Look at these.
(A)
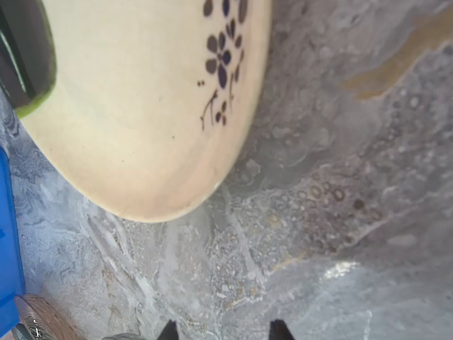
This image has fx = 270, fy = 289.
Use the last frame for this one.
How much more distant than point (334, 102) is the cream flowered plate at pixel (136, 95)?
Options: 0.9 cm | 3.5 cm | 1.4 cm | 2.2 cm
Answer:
3.5 cm
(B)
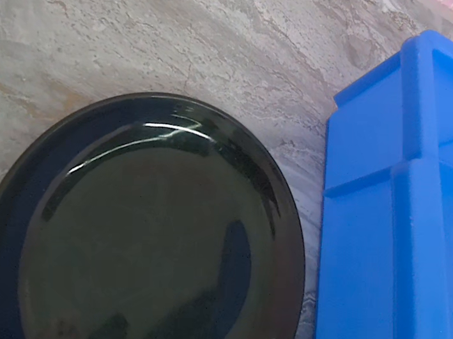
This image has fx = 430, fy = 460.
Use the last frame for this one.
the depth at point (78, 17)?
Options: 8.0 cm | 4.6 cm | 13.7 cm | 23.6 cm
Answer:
23.6 cm
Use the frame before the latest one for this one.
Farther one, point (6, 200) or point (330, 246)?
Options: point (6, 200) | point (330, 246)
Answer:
point (6, 200)
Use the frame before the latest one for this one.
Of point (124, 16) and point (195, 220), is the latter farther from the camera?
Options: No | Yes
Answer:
Yes
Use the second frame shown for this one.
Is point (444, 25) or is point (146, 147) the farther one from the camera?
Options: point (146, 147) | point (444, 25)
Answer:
point (444, 25)
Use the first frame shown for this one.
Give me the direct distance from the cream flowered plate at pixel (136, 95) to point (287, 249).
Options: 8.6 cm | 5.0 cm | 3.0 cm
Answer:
8.6 cm
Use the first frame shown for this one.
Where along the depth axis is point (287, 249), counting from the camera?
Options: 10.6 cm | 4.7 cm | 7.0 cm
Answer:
10.6 cm
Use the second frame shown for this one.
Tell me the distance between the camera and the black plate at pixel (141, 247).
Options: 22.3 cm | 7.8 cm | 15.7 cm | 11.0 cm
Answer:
22.3 cm
